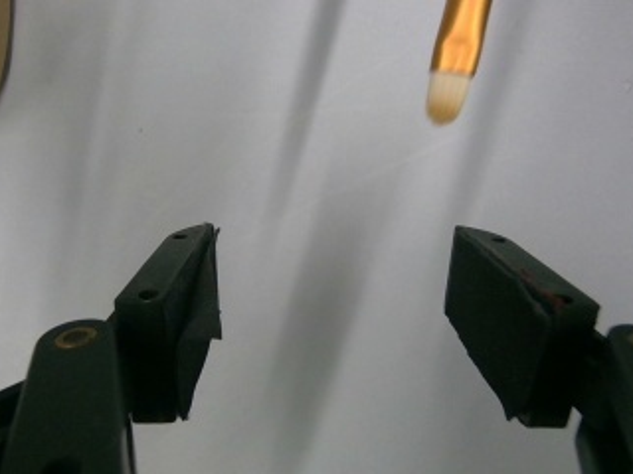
> Using depth, how far is point (64, 176) from point (600, 180)? Answer in centimeters. Reply in plain English.
Estimated: 18.6cm.
> Distance from point (56, 50) to point (616, 340)? Answer in centimeters. Reply in plain English.
Estimated: 17.1cm.
> i need the depth for point (64, 176)
Answer in centimeters. Reply in plain English.
14.7cm.
> Tell me the distance between point (618, 62) and point (70, 22). Answer in centimeters. Reply in plain English.
Close to 18.1cm.
> Which of the two, point (56, 50) or point (550, 305), is further from the camera? Reply in plain English.
Point (56, 50) is the farther one.
